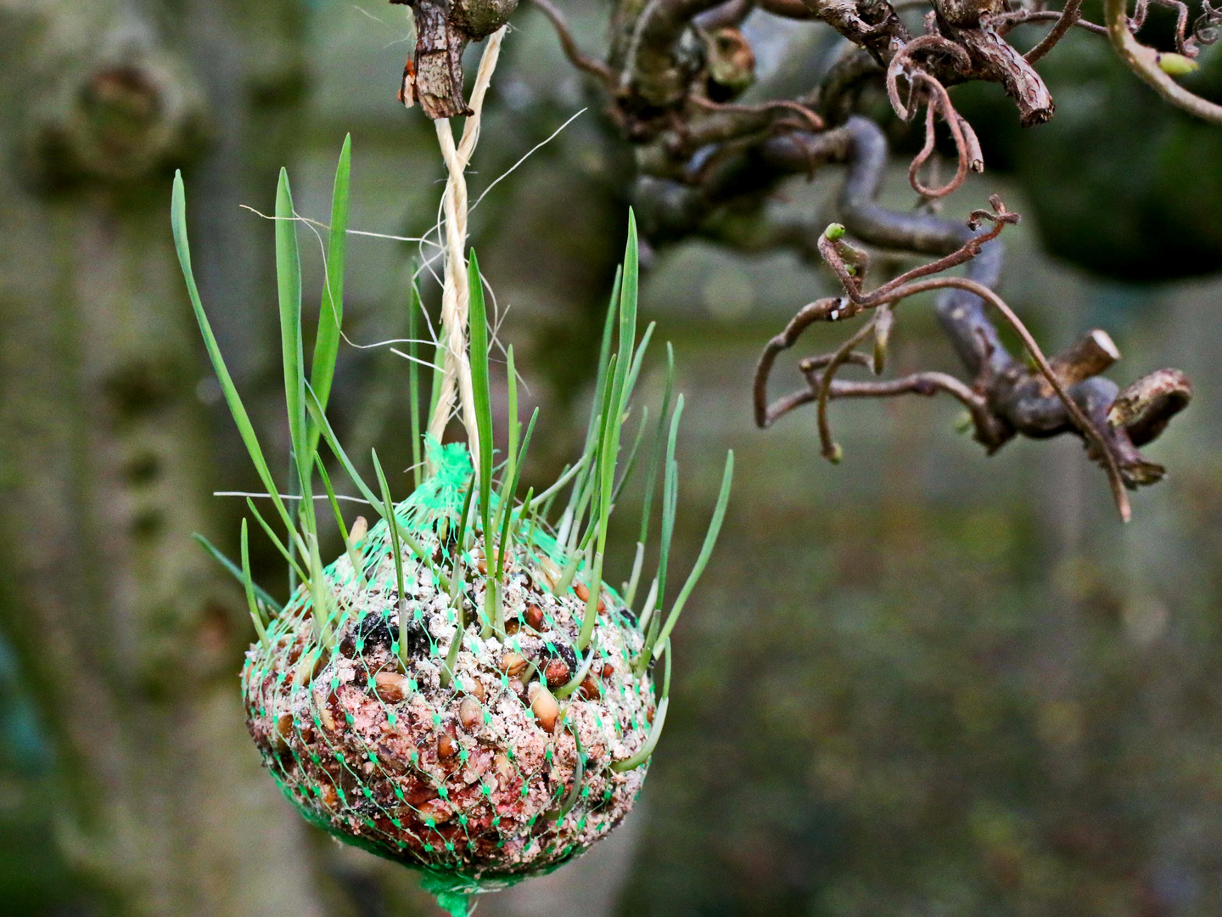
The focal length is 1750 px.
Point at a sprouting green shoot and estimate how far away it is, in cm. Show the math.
Pixel: (482, 423)
Opposite edges: (474, 255), (489, 632)
Size in the image = sqrt((489 - 474)**2 + (632 - 255)**2) = 377 px
Physical size ~ 5.9 cm
Depth = focal length * physical size / size in the image = 1750 * 5.9 / 377 = 27.4 cm
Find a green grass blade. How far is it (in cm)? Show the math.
Pixel: (216, 353)
Opposite edges: (175, 172), (290, 527)
Size in the image = sqrt((290 - 175)**2 + (527 - 172)**2) = 373 px
Physical size ~ 6.0 cm
Depth = focal length * physical size / size in the image = 1750 * 6.0 / 373 = 28.2 cm
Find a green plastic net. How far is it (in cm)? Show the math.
Pixel: (447, 707)
Opposite edges: (297, 589), (616, 820)
Size in the image = sqrt((616 - 297)**2 + (820 - 589)**2) = 394 px
Physical size ~ 6.5 cm
Depth = focal length * physical size / size in the image = 1750 * 6.5 / 394 = 28.9 cm
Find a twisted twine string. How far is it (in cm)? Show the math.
Pixel: (458, 257)
Opposite edges: (440, 436), (502, 25)
Size in the image = sqrt((502 - 440)**2 + (436 - 25)**2) = 416 px
Physical size ~ 6.8 cm
Depth = focal length * physical size / size in the image = 1750 * 6.8 / 416 = 28.6 cm
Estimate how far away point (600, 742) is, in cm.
29.0
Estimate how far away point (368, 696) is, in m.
0.282
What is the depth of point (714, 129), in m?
0.388
